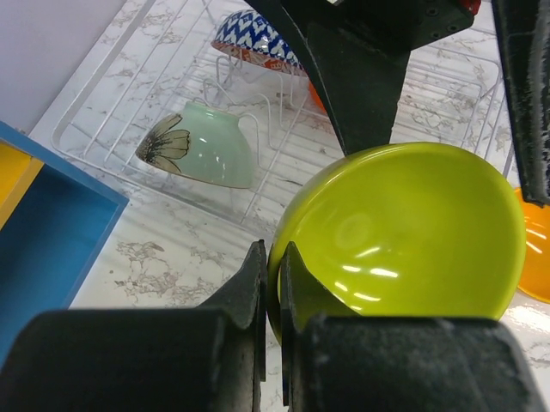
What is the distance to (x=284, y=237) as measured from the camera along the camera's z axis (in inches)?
4.87

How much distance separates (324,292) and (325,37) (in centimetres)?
12.8

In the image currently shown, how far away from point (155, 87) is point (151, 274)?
10.47 inches

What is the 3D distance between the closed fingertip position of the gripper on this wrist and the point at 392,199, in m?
0.06

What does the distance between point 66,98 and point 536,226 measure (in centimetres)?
61.9

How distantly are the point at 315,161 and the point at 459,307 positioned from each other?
27.4 centimetres

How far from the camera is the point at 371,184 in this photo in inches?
6.32

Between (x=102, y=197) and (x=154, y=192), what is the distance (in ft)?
0.21

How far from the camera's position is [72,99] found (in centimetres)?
49.0

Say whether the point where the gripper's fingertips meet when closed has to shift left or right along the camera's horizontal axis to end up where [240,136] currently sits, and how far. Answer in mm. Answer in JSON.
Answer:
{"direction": "left", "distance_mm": 37}

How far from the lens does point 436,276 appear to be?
170 millimetres

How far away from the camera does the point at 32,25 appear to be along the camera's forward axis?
0.44m

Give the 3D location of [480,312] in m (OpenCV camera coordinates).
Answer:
(0.092, 0.049, 0.153)

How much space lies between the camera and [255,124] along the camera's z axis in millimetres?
438

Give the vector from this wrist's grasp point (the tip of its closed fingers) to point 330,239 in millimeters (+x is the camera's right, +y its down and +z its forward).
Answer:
(27, -2, 23)

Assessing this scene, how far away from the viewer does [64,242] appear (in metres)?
0.41

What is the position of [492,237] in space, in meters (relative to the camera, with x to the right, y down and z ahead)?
(0.095, 0.014, 0.150)

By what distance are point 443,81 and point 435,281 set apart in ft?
1.14

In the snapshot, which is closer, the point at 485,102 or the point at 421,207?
the point at 421,207

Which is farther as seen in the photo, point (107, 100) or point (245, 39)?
point (107, 100)

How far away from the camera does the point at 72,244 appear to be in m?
0.40

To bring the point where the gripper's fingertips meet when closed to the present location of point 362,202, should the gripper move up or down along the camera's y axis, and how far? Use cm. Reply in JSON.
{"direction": "up", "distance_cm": 2.1}

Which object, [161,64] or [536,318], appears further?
[161,64]

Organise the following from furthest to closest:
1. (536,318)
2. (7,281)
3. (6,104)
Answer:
(6,104) → (7,281) → (536,318)

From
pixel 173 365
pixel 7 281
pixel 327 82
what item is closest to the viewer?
pixel 173 365

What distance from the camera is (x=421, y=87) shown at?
0.43 meters

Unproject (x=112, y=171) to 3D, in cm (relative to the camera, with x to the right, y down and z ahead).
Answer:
(-22.1, -4.7, 44.1)
